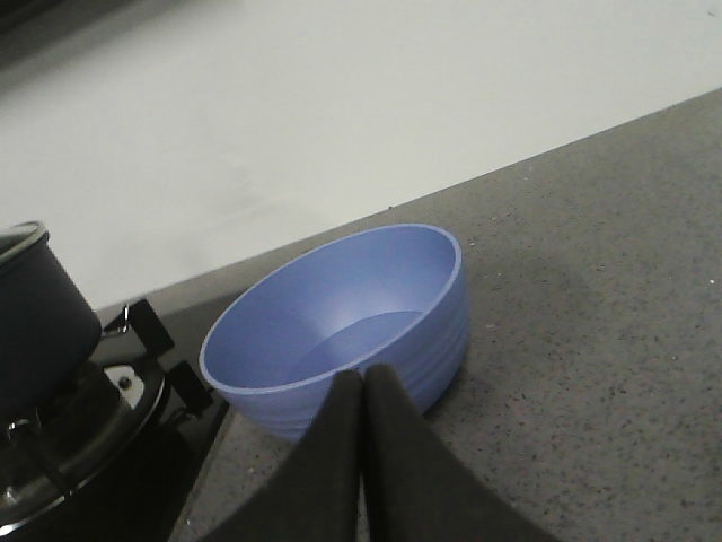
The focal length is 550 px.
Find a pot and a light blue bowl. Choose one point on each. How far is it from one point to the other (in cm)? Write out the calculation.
Pot: at (49, 322), depth ~ 34.6 cm
Light blue bowl: at (379, 296), depth ~ 36.5 cm
Gap across the image ~ 20.7 cm
Depth gap = 36.5 - 34.6 = 1.9 cm
Distance = sqrt(gap across the image**2 + depth gap**2) = sqrt(20.7**2 + 1.9**2) = 20.8 cm
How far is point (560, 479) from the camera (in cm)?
22.8
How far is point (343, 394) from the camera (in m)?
0.098
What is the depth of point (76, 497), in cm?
34.0
